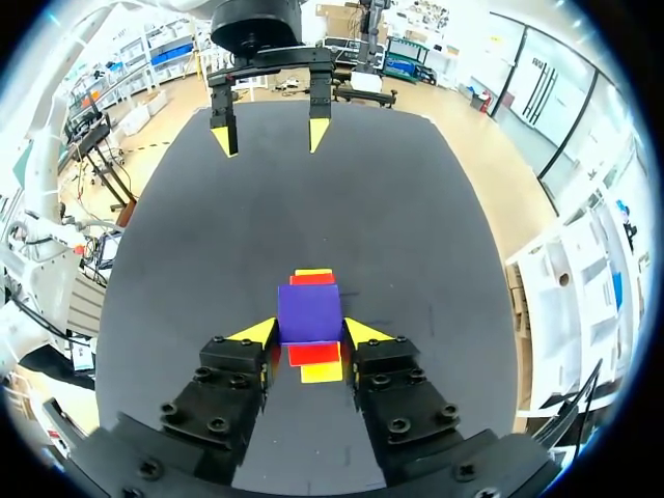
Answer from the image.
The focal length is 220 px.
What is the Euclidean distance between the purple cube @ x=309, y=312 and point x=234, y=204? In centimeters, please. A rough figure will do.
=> ~27 cm
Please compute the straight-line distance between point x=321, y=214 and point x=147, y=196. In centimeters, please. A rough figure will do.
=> ~33 cm
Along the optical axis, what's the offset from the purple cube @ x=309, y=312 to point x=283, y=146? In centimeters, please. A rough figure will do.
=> ~29 cm
